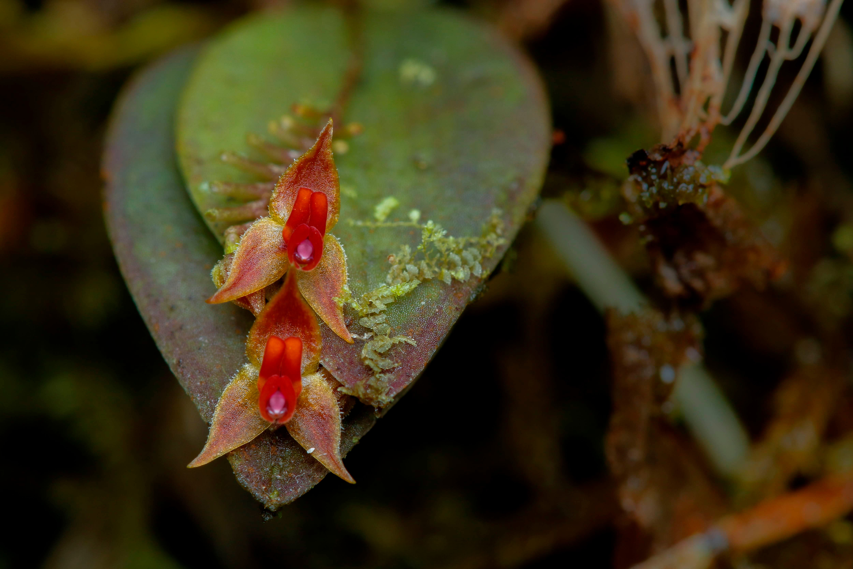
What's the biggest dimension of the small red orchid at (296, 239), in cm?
1.0 cm
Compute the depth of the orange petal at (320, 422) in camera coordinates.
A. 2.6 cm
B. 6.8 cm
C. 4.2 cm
C.
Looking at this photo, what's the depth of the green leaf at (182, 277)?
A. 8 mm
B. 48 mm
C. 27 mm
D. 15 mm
B.
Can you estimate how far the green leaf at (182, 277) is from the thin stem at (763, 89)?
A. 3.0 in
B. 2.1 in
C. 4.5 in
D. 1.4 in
D.
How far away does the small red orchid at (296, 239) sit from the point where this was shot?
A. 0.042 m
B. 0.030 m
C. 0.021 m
A.
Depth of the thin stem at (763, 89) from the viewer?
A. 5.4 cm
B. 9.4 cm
A.
